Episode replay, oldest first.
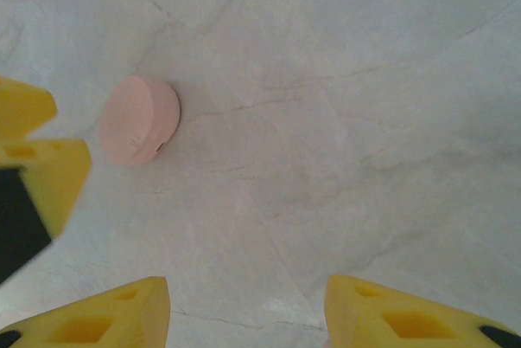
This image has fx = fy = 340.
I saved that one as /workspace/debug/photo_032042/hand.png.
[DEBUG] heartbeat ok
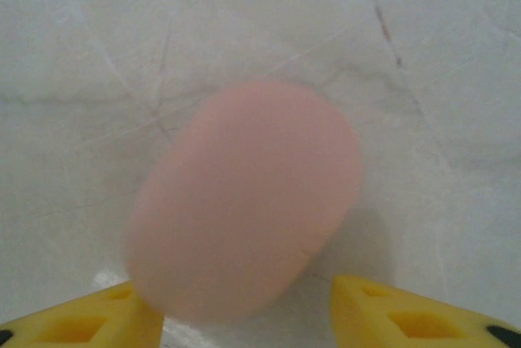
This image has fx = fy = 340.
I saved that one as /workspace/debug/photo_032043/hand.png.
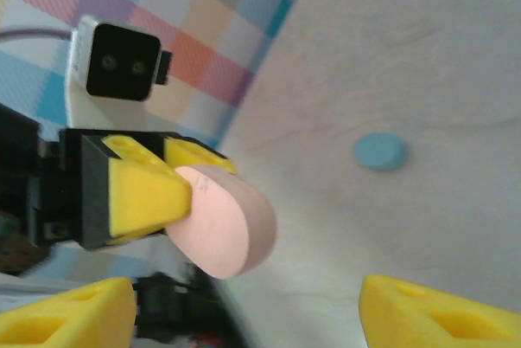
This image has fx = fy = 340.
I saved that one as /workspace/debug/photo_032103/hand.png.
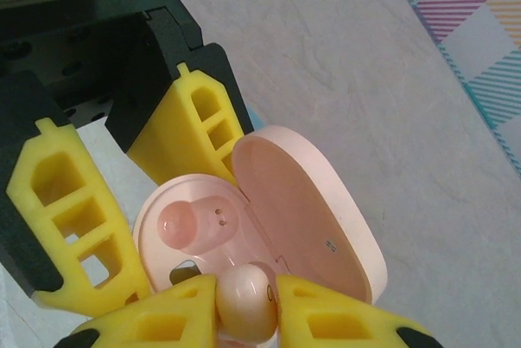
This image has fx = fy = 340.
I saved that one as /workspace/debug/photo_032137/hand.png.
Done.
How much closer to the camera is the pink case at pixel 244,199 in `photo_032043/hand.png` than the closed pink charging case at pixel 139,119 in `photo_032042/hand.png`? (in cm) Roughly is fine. 10 centimeters
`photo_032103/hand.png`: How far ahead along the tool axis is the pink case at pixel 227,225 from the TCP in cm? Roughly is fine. 4 centimeters
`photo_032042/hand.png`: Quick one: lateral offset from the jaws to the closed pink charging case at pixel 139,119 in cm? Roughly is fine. 6 centimeters left
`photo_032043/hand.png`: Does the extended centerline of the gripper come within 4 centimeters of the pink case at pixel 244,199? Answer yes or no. Yes
